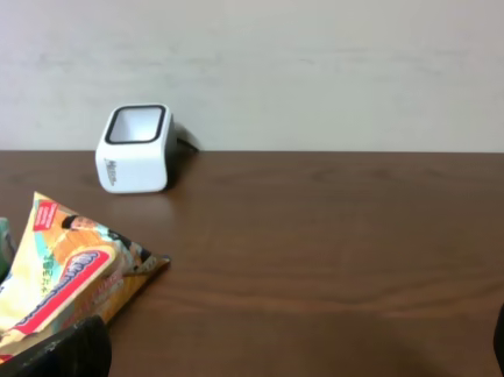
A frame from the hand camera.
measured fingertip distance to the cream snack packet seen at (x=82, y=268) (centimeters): 24.9
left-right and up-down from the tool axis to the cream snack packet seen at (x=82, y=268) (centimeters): left 16.2, down 8.8
